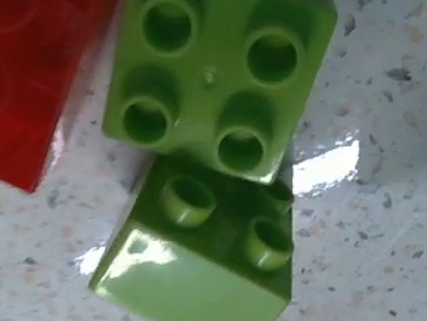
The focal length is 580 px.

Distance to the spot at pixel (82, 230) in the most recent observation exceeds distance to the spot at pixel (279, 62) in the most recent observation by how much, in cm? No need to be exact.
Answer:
5 cm
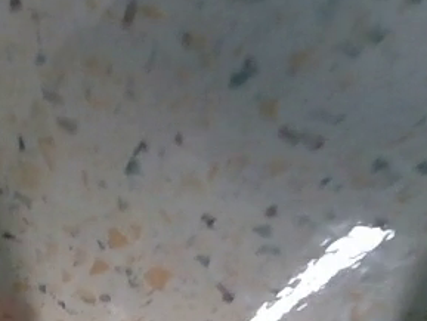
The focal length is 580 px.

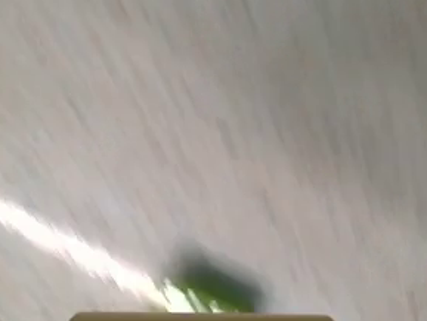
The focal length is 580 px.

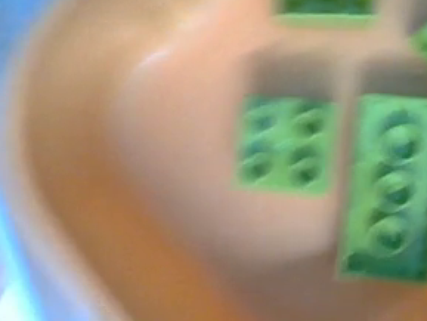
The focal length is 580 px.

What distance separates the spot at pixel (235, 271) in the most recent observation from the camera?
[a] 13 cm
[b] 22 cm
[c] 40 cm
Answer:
b
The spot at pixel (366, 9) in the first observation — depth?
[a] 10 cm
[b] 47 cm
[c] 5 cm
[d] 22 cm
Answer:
a
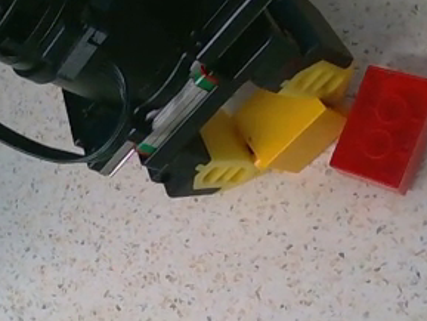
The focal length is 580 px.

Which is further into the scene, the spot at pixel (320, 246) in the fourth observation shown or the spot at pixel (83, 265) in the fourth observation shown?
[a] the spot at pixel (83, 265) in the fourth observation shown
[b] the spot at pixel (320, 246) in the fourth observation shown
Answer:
b
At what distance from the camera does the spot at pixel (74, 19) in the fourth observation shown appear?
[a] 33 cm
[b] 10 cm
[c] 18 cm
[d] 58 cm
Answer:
c
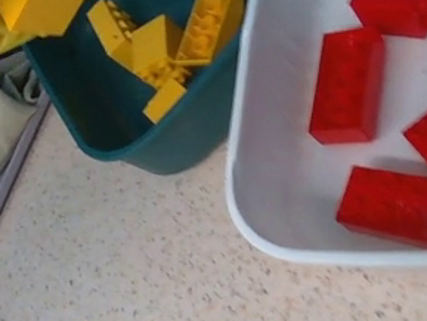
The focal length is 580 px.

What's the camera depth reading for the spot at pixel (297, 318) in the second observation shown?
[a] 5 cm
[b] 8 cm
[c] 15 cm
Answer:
b
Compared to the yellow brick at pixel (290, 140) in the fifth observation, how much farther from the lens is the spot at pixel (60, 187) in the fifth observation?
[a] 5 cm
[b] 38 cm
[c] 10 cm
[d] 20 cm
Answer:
c
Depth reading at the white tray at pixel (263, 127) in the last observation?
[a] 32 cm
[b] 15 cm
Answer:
a
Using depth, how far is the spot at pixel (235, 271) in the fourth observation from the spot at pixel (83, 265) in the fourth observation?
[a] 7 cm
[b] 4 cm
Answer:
a
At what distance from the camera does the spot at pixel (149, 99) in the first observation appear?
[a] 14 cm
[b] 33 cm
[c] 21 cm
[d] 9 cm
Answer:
d
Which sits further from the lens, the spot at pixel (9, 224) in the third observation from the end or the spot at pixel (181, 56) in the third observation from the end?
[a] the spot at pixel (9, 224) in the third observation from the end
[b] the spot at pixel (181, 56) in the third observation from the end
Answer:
b
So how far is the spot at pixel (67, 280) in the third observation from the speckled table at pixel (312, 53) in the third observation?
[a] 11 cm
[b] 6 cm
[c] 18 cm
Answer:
a
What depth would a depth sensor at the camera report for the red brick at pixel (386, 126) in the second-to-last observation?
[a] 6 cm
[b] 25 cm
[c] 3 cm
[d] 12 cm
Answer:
b
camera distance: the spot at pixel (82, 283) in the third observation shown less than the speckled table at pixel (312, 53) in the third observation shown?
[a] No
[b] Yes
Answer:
a
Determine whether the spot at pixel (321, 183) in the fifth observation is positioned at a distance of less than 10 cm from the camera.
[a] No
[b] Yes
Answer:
a
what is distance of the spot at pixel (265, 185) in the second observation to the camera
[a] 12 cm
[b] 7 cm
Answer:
b
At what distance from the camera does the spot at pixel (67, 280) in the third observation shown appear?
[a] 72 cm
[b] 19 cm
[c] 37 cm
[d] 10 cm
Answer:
b
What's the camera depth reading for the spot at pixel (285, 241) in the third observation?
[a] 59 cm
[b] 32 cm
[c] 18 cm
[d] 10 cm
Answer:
c
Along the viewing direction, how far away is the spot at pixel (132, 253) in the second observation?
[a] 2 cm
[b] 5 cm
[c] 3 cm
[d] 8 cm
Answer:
d
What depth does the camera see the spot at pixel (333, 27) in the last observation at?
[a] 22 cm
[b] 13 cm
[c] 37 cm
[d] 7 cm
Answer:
c
